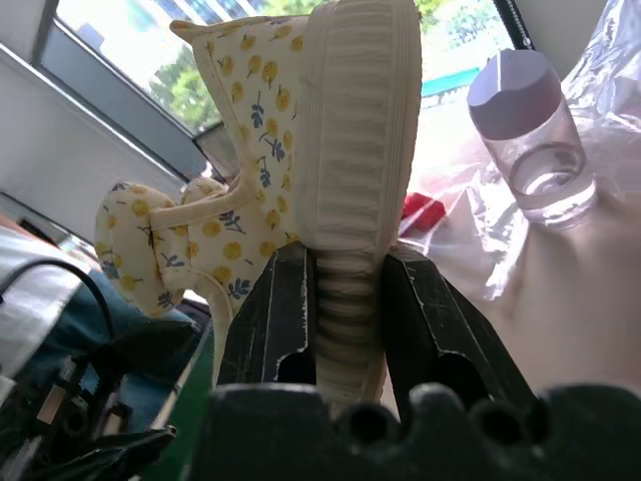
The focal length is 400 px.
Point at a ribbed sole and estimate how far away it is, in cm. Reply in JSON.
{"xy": [359, 105], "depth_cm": 8.2}
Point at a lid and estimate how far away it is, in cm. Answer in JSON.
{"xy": [515, 94], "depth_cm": 26.7}
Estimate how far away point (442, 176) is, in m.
0.437
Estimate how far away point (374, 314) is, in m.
0.089
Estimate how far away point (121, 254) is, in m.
0.169
